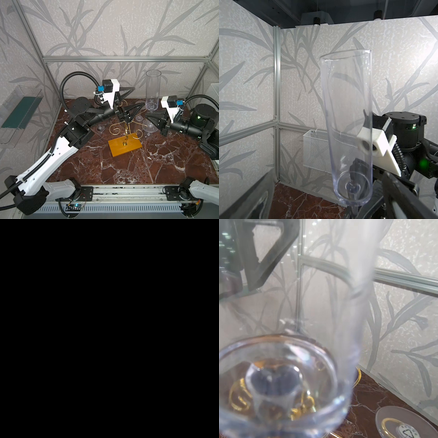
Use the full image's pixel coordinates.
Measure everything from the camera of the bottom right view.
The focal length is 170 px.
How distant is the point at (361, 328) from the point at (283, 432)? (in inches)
Around 29.7 in.
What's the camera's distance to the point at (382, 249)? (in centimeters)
Around 66.1 cm.
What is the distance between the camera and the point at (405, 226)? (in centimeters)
Around 60.1 cm.
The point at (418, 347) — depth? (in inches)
Around 26.7 in.
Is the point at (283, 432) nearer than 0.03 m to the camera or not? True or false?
False.
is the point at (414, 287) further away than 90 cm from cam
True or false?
False.
